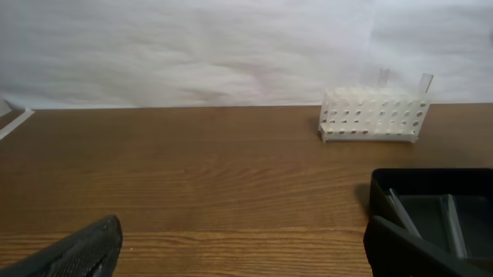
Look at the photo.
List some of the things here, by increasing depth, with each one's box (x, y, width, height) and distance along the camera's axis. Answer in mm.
black plastic bin: [370, 169, 123, 103]; 345 mm
white test tube rack: [319, 74, 114, 68]; 453 mm

